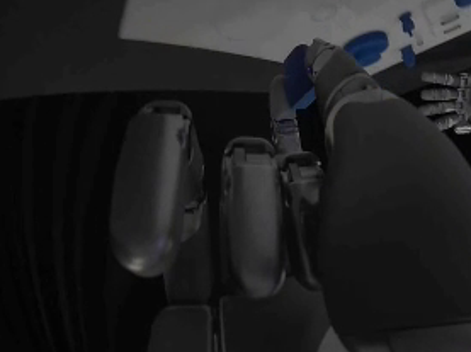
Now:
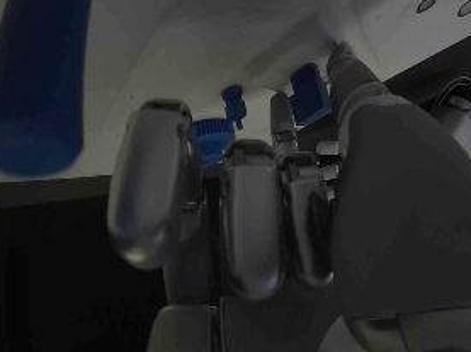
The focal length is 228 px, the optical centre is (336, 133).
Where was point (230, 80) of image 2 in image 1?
[409, 9]
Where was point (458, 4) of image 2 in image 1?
out of view
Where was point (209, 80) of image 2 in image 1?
[402, 6]
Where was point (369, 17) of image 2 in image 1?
out of view
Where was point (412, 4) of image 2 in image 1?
out of view
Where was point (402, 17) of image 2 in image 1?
out of view
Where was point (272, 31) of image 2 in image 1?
out of view
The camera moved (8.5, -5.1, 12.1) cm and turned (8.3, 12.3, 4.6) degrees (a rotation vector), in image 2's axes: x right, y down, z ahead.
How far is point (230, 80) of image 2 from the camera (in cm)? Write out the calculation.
In image 1: (409, 9)
Lens distortion: too large to triangulate
Depth ≈ 12.9 cm
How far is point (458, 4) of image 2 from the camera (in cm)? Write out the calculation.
In image 1: out of view, so can't triangulate
Depth ≈ 13.7 cm
